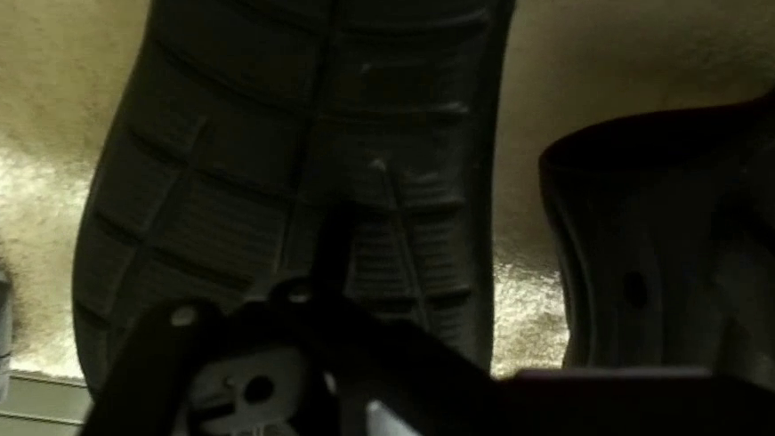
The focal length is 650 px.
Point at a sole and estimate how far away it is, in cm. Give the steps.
Location: (310, 102)
Endpoints: (127, 87), (493, 139)
Span in the image = sqrt((493 - 127)^2 + (139 - 87)^2) = 370 px
Real span: about 8.9 cm
Distance from the camera = focal length * real span / span in the image = 650 * 8.9 / 370 = 15.6 cm
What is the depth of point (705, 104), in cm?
22.3
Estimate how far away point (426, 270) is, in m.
0.16
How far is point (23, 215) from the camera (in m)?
0.23
